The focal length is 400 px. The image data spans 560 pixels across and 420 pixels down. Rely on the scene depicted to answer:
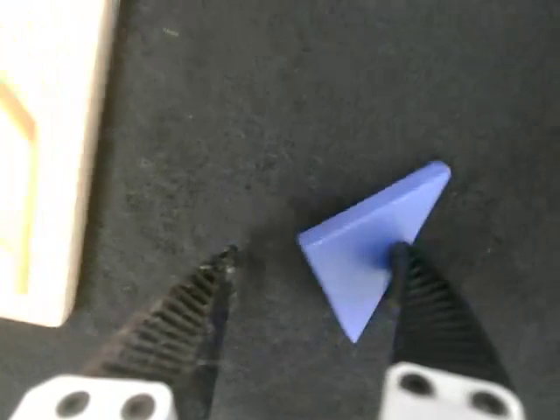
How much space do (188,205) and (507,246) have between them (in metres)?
0.099

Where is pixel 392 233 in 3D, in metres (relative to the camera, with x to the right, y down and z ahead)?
(0.035, 0.009, 0.119)

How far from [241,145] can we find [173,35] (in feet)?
0.106

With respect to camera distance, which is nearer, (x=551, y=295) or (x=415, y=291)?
(x=415, y=291)

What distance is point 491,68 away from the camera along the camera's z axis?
10.3 centimetres

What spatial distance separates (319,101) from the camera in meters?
0.106

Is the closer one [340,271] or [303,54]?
[303,54]

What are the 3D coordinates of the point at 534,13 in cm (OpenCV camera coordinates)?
(6.4, -4.7, 9.7)

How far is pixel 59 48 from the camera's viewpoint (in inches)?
3.89

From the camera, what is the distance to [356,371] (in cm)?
14.6

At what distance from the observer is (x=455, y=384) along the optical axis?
0.076 m

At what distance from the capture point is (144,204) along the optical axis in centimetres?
11.9

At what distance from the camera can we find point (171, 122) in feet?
0.356

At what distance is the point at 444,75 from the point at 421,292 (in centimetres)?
5.6

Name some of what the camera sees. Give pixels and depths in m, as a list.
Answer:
- wooden tray [61, 175]: 0.111 m
- blue triangle [367, 241]: 0.119 m

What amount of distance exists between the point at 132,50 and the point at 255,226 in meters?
0.058

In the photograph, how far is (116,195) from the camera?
118 mm
